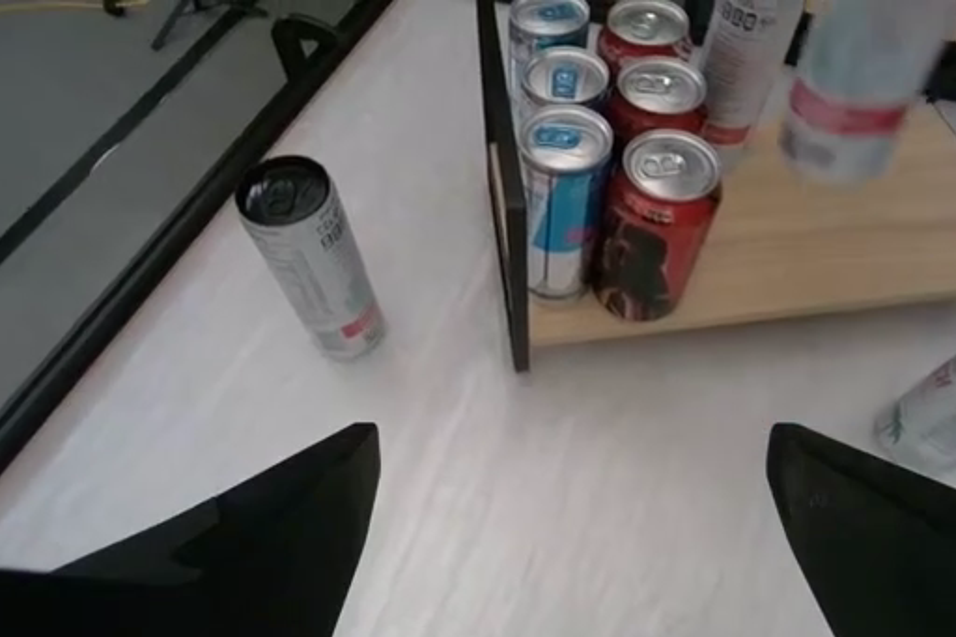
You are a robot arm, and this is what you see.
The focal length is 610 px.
Question: How far forward, along the gripper's axis, is the Coke can at pixel <660, 94> from the tips of the jaws?
Answer: 29.4 centimeters

Question: In camera terms, does the TCP go up or down to point at the canned beverage at pixel <286, 197>?
Answer: up

Question: Exercise: find the lateral displacement from the fingertips to the canned beverage at pixel <286, 197>.
Answer: 13.9 centimeters left

Question: Figure out if the end effector must move up or down in its own image frame to point at the Coke can at pixel <660, 94>.
Answer: up

Question: Is the canned beverage at pixel <286, 197> beyond where the jaws end up after a 40 centimeters advance along their pointing direction?
Answer: no

Question: Is the gripper currently to the right of the Coke can at pixel <660, 94>, so that it must move left?
Answer: no

